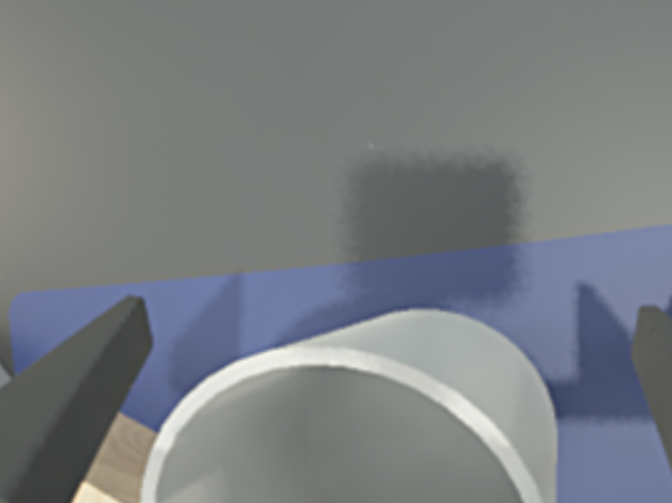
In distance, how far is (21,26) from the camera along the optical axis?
27.5 centimetres

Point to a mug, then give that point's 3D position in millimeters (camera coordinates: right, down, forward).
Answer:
(366, 440), at (9, 60, 225)

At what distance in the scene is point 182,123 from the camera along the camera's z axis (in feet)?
0.821

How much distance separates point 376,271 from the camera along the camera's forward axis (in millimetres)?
228

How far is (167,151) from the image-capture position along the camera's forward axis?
0.826 ft

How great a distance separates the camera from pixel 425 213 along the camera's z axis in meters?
0.224

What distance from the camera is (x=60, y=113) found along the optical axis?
0.267 meters
